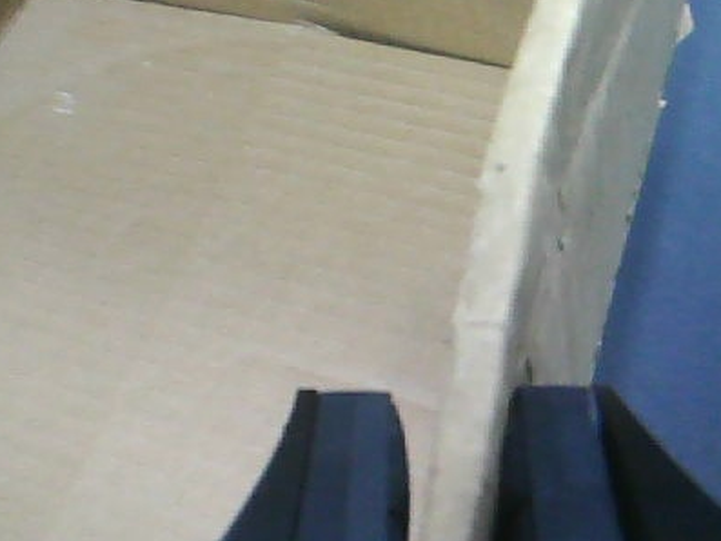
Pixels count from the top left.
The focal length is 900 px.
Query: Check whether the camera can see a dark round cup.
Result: no
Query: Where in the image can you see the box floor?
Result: column 193, row 311
